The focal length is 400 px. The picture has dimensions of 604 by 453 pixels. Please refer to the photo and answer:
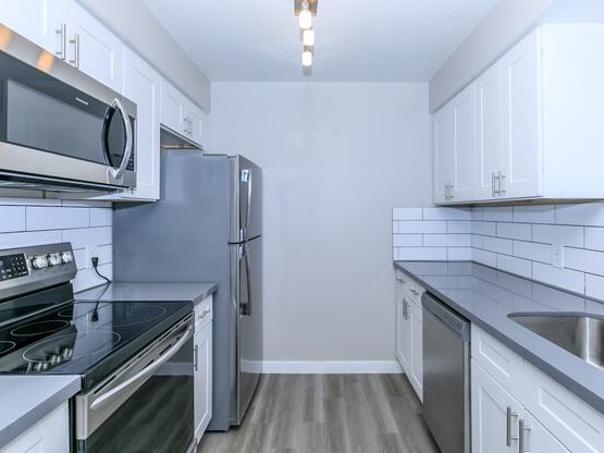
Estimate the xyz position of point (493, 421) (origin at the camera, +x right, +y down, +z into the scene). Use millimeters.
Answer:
(702, 716, 1464)

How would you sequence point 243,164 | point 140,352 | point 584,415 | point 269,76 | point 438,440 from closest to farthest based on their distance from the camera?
1. point 584,415
2. point 140,352
3. point 438,440
4. point 243,164
5. point 269,76

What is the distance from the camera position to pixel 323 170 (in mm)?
3317

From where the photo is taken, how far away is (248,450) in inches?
88.8

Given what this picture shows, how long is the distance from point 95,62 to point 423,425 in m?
2.61

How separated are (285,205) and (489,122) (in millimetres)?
1657

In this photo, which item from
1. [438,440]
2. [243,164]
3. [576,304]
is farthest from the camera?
[243,164]

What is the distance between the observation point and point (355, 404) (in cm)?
276

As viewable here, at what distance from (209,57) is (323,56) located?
0.79 metres

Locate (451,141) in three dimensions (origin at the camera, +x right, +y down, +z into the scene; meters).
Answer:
(1.05, -0.60, 2.83)

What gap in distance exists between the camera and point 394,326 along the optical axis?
10.9 feet

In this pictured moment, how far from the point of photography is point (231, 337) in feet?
7.89

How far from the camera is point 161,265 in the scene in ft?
7.96

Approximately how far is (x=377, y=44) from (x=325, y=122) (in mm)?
855

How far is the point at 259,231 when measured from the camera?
3.06 m

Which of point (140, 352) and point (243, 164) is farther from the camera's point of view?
point (243, 164)

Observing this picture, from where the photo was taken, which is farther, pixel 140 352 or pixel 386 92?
pixel 386 92

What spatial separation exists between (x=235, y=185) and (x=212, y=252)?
0.41 metres

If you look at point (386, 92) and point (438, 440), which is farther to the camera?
point (386, 92)

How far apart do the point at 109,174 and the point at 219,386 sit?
1.43m

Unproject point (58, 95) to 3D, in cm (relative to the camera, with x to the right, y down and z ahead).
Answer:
(-76, -41, 128)

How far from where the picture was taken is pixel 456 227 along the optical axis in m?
3.30

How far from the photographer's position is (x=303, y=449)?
2.26 m
